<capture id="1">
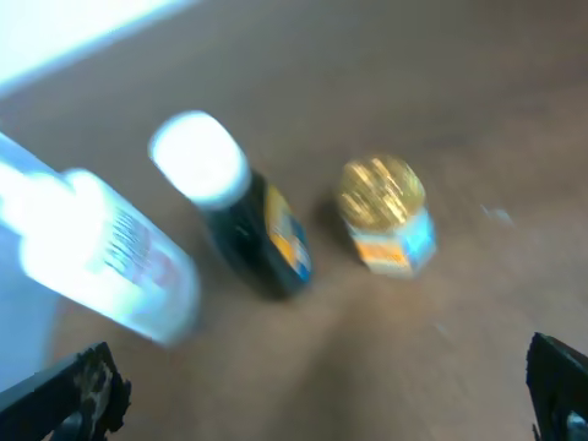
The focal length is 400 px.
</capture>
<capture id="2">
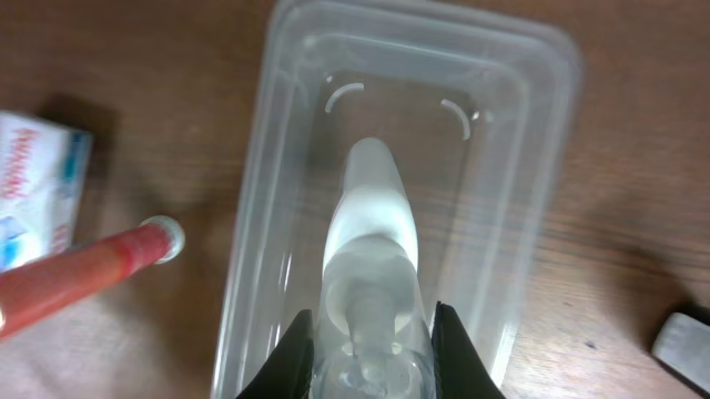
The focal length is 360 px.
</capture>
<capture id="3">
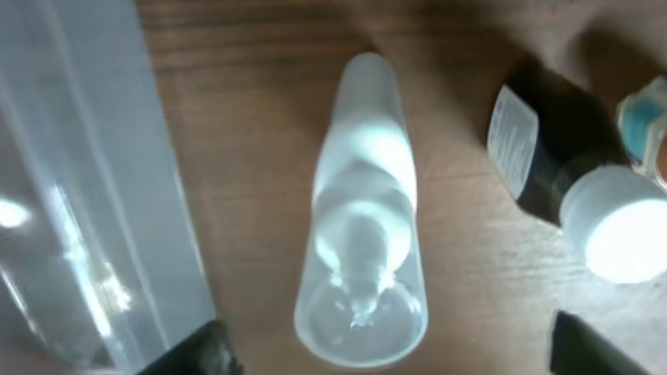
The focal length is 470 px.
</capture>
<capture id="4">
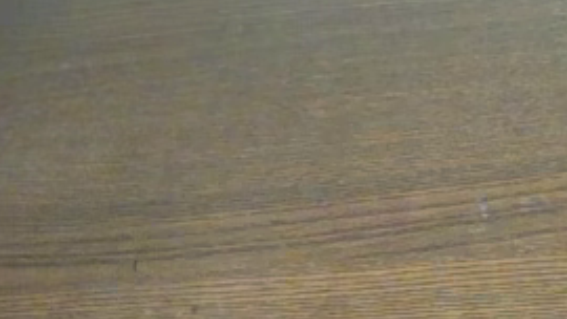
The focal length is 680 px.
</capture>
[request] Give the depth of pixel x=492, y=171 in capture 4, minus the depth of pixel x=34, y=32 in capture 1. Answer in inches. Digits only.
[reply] -9.7
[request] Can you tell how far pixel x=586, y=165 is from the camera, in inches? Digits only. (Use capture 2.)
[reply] 9.8
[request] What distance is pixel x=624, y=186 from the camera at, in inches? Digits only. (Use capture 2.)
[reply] 9.8
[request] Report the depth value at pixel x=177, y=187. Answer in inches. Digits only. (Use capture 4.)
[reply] 12.9
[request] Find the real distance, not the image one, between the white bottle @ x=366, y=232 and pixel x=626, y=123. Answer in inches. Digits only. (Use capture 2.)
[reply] 9.4
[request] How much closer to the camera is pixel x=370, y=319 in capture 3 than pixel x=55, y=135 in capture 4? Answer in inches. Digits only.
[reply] 10.7
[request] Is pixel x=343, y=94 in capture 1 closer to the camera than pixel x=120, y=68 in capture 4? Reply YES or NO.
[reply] YES
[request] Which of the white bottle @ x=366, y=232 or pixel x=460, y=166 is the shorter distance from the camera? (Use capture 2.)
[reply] white bottle @ x=366, y=232
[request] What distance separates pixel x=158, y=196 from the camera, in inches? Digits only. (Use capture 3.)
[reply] 10.0
